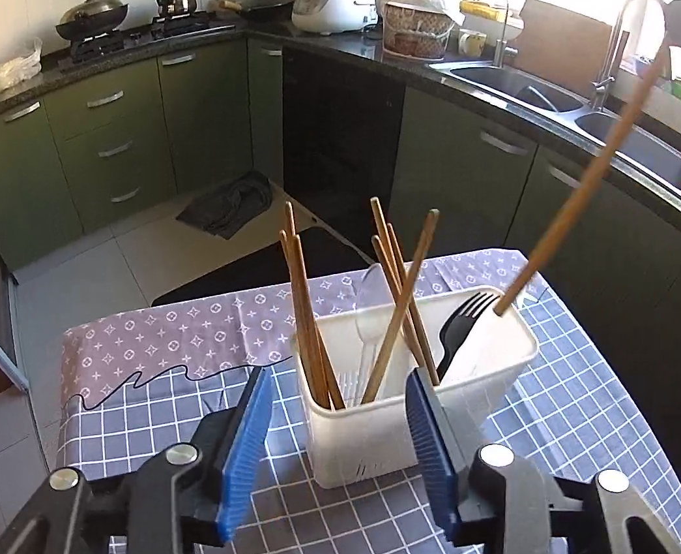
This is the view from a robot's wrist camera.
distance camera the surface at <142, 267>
About 150.6cm
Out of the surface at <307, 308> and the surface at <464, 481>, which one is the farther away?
The surface at <307, 308>
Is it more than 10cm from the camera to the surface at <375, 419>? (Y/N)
Y
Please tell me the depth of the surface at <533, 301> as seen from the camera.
About 47.2cm
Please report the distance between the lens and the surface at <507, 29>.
About 111.5cm
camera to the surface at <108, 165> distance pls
About 139.5cm
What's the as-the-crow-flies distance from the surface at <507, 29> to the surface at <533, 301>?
About 115.1cm
